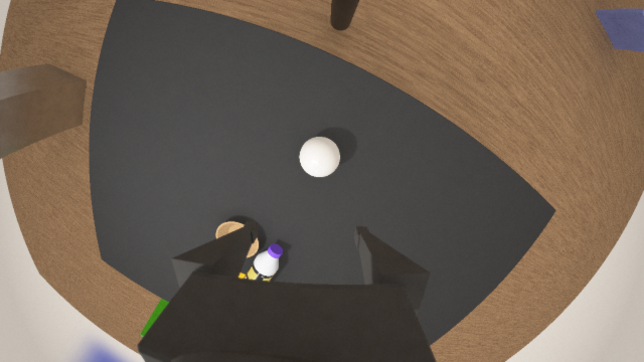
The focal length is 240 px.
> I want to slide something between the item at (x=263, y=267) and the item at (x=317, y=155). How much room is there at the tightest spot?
about 18.6 cm
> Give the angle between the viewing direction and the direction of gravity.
about 23°
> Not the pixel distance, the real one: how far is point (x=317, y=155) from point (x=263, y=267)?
about 27.3 cm
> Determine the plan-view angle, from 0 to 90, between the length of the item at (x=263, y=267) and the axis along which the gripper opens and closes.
about 60°
